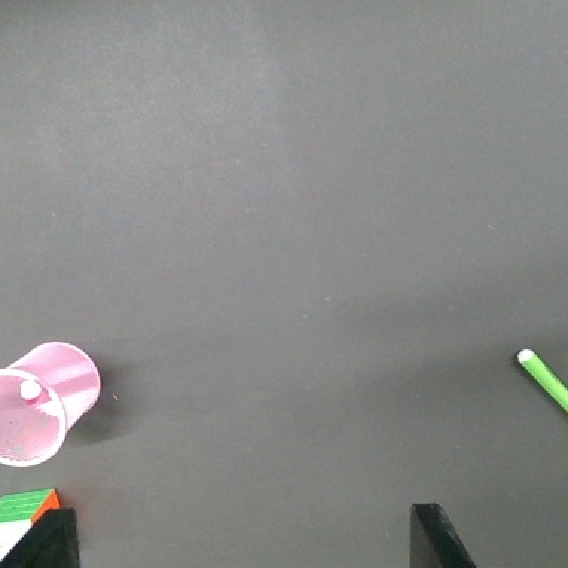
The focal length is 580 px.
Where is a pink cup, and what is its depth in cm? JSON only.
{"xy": [81, 375], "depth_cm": 55.3}
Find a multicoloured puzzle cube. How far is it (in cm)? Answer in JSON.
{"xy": [15, 521], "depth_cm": 56.2}
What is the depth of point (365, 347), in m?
0.56
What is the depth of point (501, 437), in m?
0.58
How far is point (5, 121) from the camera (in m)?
0.52
